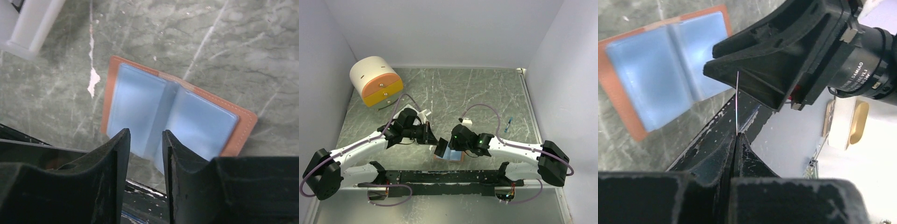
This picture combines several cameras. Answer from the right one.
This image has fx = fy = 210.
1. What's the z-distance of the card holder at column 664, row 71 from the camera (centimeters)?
22.1 cm
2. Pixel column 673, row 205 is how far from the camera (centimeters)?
3.2 cm
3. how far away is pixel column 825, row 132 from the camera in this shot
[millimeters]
859 mm
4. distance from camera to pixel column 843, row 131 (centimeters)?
89.3 cm
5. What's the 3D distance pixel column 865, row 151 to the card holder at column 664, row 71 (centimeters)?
109.4 cm
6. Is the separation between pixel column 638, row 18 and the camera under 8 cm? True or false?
false
